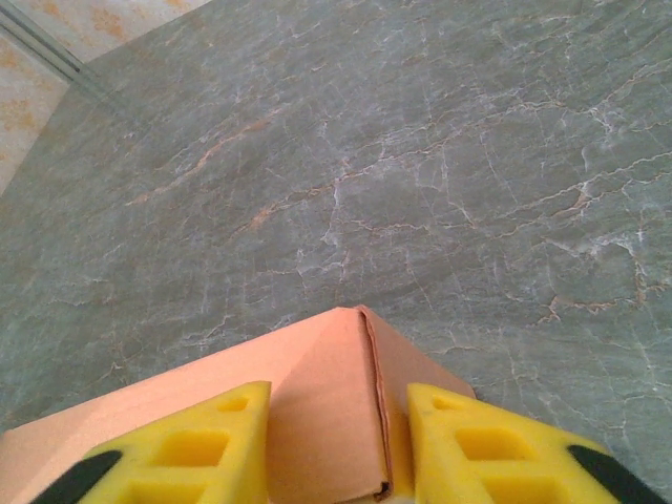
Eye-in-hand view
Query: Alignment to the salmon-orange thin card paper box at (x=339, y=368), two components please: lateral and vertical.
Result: Left by 0.0 centimeters, up by 1.0 centimeters
